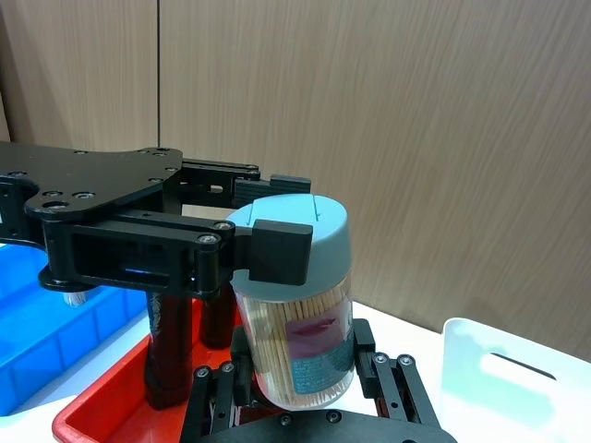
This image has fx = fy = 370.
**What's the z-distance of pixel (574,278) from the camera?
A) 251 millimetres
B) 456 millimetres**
B)

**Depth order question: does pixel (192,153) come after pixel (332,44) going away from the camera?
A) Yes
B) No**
A)

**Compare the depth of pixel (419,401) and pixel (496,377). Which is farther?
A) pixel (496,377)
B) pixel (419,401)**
A)

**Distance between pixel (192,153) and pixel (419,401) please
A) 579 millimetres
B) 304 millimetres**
A)

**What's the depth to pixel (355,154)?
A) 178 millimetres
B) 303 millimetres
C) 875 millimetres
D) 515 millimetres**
D)

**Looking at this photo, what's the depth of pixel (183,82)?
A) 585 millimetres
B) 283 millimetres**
A)

